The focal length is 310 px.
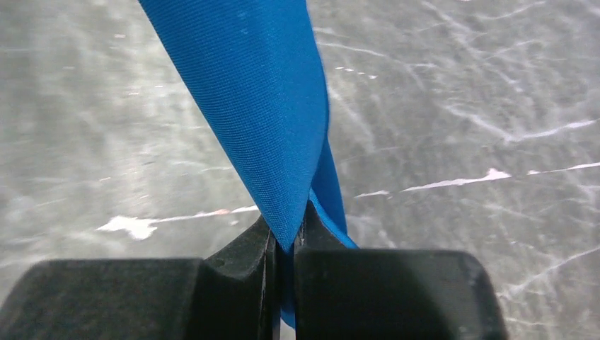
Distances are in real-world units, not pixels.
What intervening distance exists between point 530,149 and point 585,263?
106mm

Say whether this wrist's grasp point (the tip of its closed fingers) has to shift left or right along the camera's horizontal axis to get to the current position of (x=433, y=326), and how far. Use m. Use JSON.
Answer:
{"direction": "right", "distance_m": 0.018}

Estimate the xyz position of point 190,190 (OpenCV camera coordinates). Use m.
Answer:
(-0.085, 0.016, 0.227)

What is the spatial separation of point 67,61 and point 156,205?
13.2 cm

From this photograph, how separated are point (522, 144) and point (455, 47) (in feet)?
0.35

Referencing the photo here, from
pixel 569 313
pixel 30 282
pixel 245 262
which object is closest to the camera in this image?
pixel 30 282

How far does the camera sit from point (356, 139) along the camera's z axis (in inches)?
9.96

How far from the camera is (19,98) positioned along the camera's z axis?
8.77 inches

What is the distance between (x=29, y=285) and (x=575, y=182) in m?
0.36

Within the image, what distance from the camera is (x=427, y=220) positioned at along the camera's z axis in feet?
0.81

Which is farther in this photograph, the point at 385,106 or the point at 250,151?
the point at 385,106

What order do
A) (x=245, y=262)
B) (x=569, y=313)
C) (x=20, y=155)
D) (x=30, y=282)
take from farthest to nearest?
(x=569, y=313) > (x=20, y=155) > (x=245, y=262) > (x=30, y=282)

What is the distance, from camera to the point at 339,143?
9.86 inches

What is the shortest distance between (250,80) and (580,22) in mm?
400

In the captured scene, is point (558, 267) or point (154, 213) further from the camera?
point (558, 267)

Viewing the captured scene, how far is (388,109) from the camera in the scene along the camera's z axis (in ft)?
0.86

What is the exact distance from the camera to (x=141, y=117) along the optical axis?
232 mm

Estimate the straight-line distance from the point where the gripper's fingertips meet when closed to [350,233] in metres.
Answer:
0.10

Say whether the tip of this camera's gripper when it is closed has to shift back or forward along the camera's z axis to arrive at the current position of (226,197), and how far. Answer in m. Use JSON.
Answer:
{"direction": "forward", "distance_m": 0.080}

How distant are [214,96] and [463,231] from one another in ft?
0.80

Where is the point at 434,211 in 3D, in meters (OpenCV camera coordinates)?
(0.106, 0.035, 0.250)

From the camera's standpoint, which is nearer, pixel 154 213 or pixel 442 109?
pixel 154 213

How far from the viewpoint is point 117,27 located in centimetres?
24.3

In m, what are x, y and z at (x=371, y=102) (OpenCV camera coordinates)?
(0.057, -0.056, 0.262)

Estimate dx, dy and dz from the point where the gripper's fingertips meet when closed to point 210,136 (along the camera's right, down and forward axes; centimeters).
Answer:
(-6.8, -4.4, 8.8)

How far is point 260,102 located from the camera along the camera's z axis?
78 millimetres

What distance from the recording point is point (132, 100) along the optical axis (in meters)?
0.23
